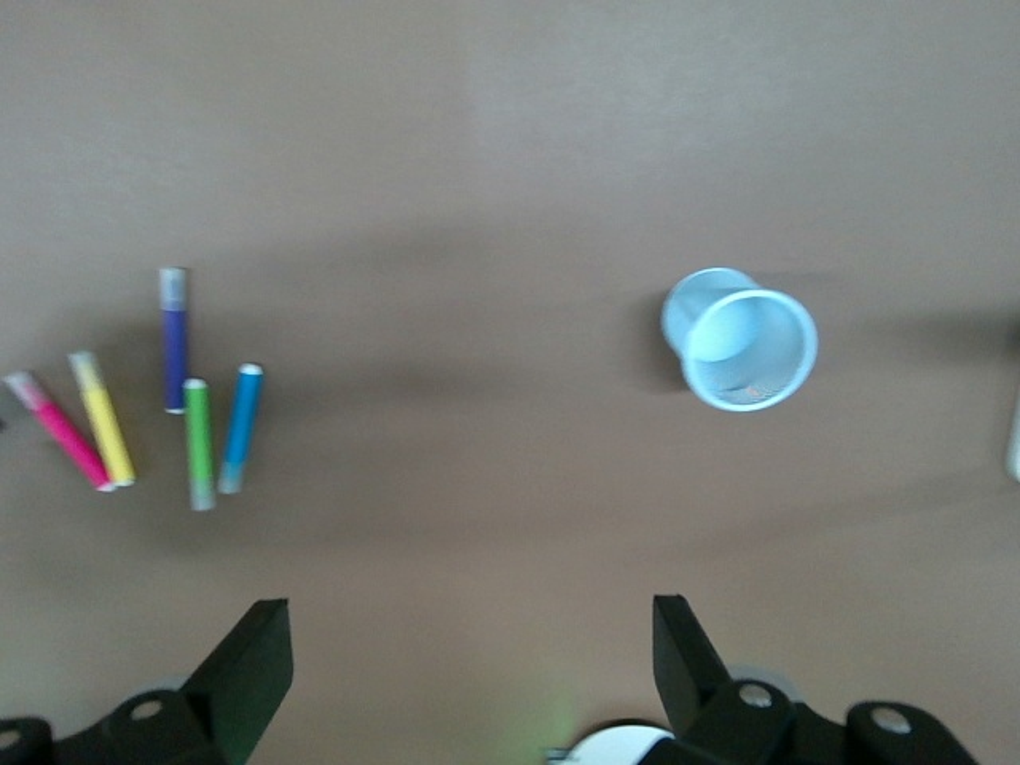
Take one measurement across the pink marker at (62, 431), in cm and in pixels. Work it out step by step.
Physical size: about 13.4 cm
Endpoints: (14, 374), (112, 490)
Size in the image = sqrt((112 - 14)^2 + (490 - 374)^2) = 152 px
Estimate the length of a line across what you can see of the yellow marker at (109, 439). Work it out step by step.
Physical size: about 13.1 cm
Endpoints: (80, 353), (125, 486)
Size in the image = sqrt((125 - 80)^2 + (486 - 353)^2) = 140 px
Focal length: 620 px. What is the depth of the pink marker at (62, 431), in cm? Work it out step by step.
Distance from the camera = focal length * physical size / size in the image = 620 * 13.4 / 152 = 54.7 cm
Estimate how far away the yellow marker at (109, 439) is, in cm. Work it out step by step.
Distance from the camera = focal length * physical size / size in the image = 620 * 13.1 / 140 = 58.0 cm
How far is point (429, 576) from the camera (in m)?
0.617
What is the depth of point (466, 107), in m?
0.471
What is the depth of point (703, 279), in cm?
49.9
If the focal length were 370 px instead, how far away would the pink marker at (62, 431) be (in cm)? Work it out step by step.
Distance from the camera = focal length * physical size / size in the image = 370 * 13.4 / 152 = 32.6 cm
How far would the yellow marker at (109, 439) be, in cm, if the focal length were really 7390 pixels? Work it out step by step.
Distance from the camera = focal length * physical size / size in the image = 7390 * 13.1 / 140 = 691.5 cm
